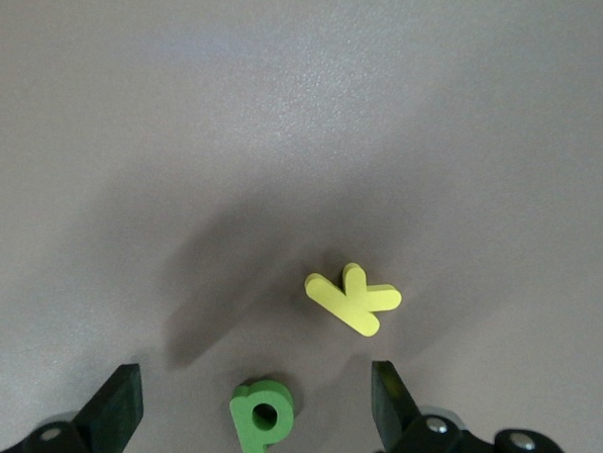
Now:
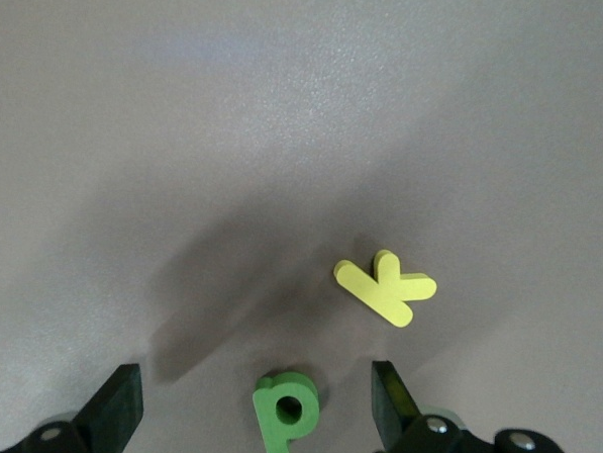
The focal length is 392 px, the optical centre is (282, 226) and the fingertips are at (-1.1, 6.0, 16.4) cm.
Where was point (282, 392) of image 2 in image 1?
[258, 400]
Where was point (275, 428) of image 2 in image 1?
[251, 433]
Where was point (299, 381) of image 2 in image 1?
[274, 389]
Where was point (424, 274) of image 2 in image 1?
[391, 285]
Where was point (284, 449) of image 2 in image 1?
out of view
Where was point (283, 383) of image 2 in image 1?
[259, 391]
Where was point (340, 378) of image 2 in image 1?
[314, 385]
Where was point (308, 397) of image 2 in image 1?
[283, 404]
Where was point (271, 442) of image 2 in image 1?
[248, 447]
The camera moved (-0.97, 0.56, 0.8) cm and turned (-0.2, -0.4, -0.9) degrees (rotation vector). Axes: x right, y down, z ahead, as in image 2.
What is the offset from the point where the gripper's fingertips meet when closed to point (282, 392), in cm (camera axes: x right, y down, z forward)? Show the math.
Same point in image 1: (258, 400)
Lens distortion: small
With the camera's turn undone = (258, 400) rotated by (0.2, 0.4, 0.9) degrees = (258, 398)
Disparity in x = 258 - 282 = -24 px
Pixels from centre = 258 - 282 = -24 px
Depth = (focal length × move right - pixels from centre × move ahead) / disparity = (392 × (-0.97) - (-24) × 0.8) / (-24) = (-380.24 - (-19.2)) / (-24) = -361.04 / (-24) = 15.0 cm
Right of the camera = (x - centre x) × depth / focal length = (282 - 282) × 15.0 / 392 = 0.0 cm
Down from the camera = (y - centre y) × depth / focal length = (392 - 226) × 15.0 / 392 = 6.4 cm
Offset = (right, down, depth) - fingertips = (0.0, 6.4, 15.0) - (-1.1, 6.0, 16.4) = (1.1, 0.4, -1.4) cm
Between the fingers? yes
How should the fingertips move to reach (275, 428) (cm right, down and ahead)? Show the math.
Same point in image 1: (251, 433)
Lens distortion: small
With the camera's turn undone = (251, 433) rotated by (0.2, 0.4, 0.9) degrees = (251, 431)
Disparity in x = 251 - 275 = -24 px
Pixels from centre = 251 - 282 = -31 px
Depth = (focal length × move right - pixels from centre × move ahead) / disparity = (392 × (-0.97) - (-31) × 0.8) / (-24) = (-380.24 - (-24.8)) / (-24) = -355.44 / (-24) = 14.8 cm
Right of the camera = (x - centre x) × depth / focal length = (275 - 282) × 14.8 / 392 = -0.3 cm
Down from the camera = (y - centre y) × depth / focal length = (428 - 226) × 14.8 / 392 = 7.6 cm
Offset = (right, down, depth) - fingertips = (-0.3, 7.6, 14.8) - (-1.1, 6.0, 16.4) = (0.8, 1.6, -1.6) cm
Between the fingers? maybe
